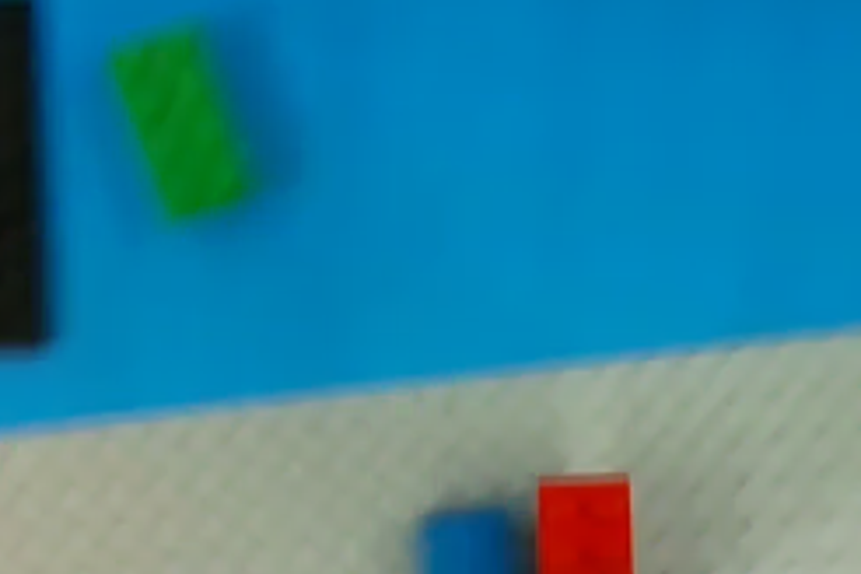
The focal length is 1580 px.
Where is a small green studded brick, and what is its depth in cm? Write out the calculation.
Position in the image: (159, 68)
Opposite edges: (151, 39), (217, 209)
Size in the image = sqrt((217 - 151)**2 + (209 - 39)**2) = 182 px
True size ~ 3.1 cm
Distance from the camera = focal length * true size / size in the image = 1580 * 3.1 / 182 = 26.9 cm
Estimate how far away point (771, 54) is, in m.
0.287
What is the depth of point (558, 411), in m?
0.291
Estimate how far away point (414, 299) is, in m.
0.289
